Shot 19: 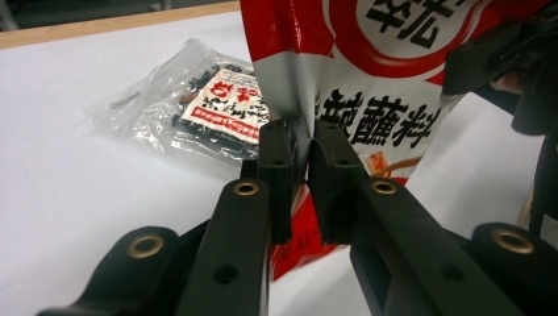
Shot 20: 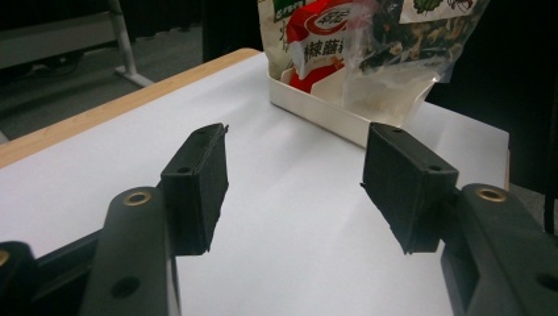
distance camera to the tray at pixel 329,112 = 41 centimetres
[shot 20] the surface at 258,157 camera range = 38 centimetres
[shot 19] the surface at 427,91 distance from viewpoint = 14 centimetres
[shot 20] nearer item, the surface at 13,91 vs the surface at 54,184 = the surface at 54,184
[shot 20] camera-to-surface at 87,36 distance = 154 centimetres
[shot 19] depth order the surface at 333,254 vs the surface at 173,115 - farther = the surface at 173,115
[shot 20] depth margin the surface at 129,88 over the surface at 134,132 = 135 centimetres
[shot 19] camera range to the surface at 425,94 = 14 centimetres
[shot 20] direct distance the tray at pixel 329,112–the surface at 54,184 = 35 centimetres
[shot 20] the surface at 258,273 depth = 26 centimetres
